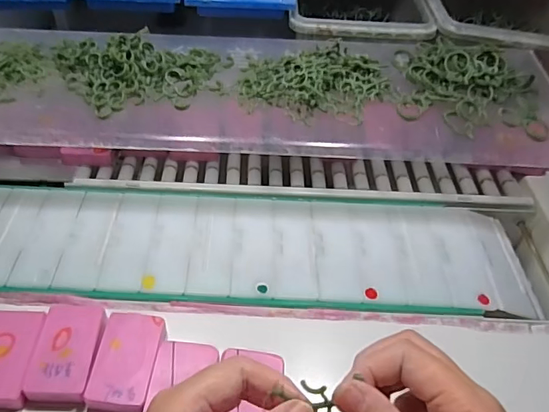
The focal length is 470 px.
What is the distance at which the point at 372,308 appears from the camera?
1.344 ft

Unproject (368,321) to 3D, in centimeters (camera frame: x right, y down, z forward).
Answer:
(7.8, 9.6, 40.6)

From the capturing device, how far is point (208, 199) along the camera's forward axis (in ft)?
1.551

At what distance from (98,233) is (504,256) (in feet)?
1.262

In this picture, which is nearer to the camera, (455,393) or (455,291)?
(455,393)

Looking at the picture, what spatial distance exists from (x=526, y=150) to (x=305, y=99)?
199 millimetres

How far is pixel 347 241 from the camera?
44.7 centimetres

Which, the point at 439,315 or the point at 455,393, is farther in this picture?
the point at 439,315

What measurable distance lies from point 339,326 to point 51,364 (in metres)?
0.226

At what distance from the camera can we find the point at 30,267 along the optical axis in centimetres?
40.2

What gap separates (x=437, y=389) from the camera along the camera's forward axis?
232 millimetres

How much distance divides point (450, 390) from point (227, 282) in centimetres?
21.8

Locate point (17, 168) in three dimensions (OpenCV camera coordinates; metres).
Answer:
(-0.283, -0.042, 0.494)

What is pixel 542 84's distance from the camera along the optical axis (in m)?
0.476

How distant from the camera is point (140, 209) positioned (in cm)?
45.3

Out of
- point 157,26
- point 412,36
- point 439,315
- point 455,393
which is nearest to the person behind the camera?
point 455,393

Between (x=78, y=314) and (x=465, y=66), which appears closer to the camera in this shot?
(x=78, y=314)

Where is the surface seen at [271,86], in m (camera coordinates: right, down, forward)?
(-0.003, -0.110, 0.420)

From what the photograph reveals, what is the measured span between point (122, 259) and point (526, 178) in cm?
45.0

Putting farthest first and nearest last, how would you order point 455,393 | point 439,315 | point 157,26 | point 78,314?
1. point 157,26
2. point 439,315
3. point 78,314
4. point 455,393

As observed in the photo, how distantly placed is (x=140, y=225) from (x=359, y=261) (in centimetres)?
20.8

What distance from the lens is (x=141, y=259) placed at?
0.414 m

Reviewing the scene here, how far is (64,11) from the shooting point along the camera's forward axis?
0.686 metres
